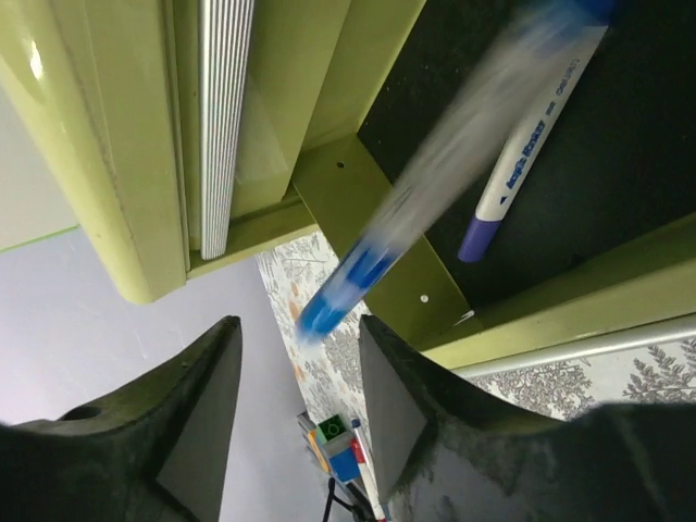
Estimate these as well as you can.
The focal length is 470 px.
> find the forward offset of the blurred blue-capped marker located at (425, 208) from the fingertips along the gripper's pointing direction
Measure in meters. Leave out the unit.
0.02
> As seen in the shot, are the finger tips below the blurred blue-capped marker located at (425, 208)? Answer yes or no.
yes
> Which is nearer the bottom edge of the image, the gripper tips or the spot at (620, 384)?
the spot at (620, 384)
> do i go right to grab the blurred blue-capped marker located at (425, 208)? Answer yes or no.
yes
